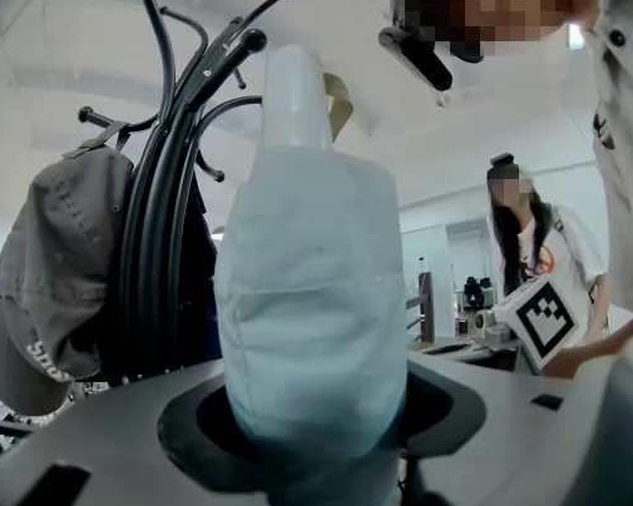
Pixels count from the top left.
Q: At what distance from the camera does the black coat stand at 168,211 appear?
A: That's 15.5 cm.
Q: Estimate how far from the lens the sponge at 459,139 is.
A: There isn't a sponge in this view.
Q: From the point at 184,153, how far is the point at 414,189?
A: Close to 261.0 cm.
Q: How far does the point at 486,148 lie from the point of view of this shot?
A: Roughly 164.5 cm from the viewpoint.
